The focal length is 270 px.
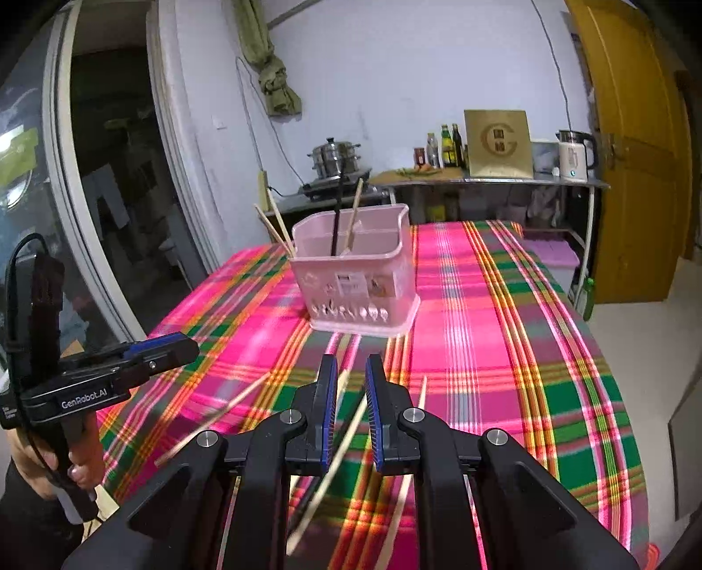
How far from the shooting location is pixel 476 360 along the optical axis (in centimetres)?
26.4

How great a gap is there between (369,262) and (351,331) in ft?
0.356

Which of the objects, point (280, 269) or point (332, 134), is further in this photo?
point (332, 134)

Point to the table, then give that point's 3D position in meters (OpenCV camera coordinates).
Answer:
(506,330), at (0.188, 0.054, 0.289)

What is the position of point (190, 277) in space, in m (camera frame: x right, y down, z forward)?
(-1.291, -0.074, 1.924)

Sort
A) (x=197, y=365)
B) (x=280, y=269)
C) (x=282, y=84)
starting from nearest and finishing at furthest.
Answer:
(x=197, y=365), (x=280, y=269), (x=282, y=84)

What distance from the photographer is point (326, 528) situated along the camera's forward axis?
0.477ft

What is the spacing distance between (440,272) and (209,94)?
141.3 cm

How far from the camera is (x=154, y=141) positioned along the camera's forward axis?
205.9 centimetres

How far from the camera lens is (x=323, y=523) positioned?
15.0 centimetres

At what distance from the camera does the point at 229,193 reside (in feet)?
4.024

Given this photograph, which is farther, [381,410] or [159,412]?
[159,412]

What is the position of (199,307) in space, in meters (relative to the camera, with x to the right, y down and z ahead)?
(-0.331, 0.048, 0.529)

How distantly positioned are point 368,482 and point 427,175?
1.221 m

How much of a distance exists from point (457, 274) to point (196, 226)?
130.4cm

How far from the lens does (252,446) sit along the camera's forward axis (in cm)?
6.1

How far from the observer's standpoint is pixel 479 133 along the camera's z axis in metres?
0.927

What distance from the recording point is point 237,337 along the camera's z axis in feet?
1.322
